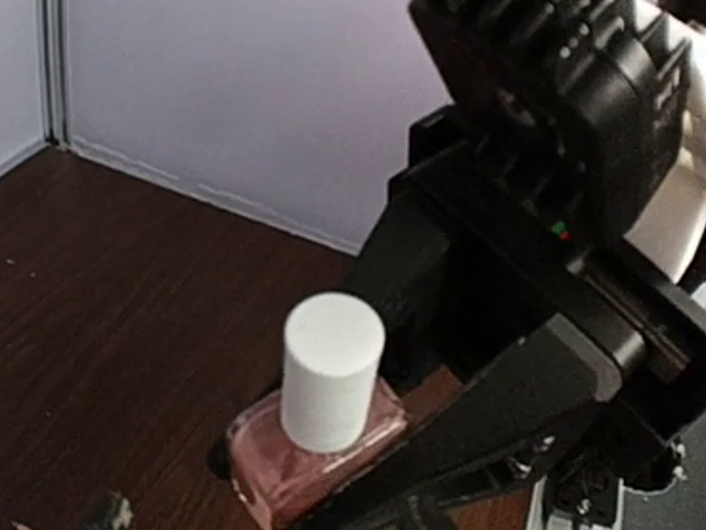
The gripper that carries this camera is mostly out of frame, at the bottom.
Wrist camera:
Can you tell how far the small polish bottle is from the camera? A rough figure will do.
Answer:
From the look of it, the small polish bottle is 11 cm from the camera.
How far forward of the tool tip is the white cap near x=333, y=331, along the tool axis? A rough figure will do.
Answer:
Counting only the direction the gripper points, the white cap near x=333, y=331 is ahead of the jaw tips by 2 cm.
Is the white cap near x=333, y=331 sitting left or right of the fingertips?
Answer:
The white cap near x=333, y=331 lies to the gripper's right.
